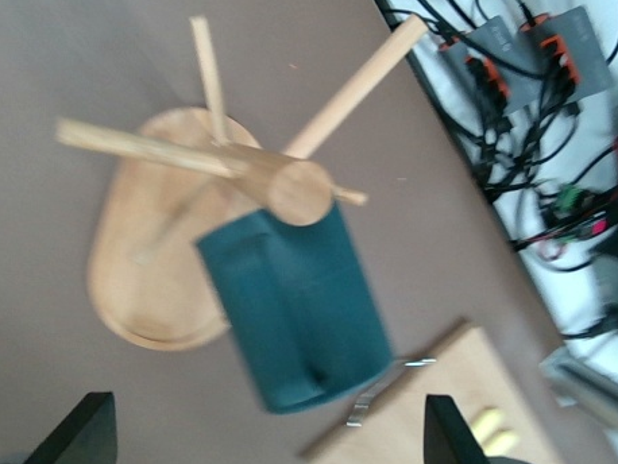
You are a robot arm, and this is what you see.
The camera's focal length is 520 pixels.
Tell which is farther away: the point at (248, 244) or the point at (118, 169). Answer: the point at (118, 169)
Give me the range from the camera to the cup at (294, 302). Answer: ~9.2 in
how far between the cup at (294, 302) and the point at (118, 169) Answer: ~10.6 in
Farther one, the point at (20, 51) or the point at (355, 281)? Answer: the point at (20, 51)
The point at (42, 320) closer than 30 in to the lens? Return a boolean. Answer: true
Please give distance of the point at (355, 281) from the point at (248, 244). Answer: ~2.1 in
Is the point at (134, 123) in excess of 34 in from the lens? Return a boolean. Answer: false
Estimate, in the real 3D scene, the distance from the point at (557, 246) to the point at (134, 123). Answer: ~19.2 in
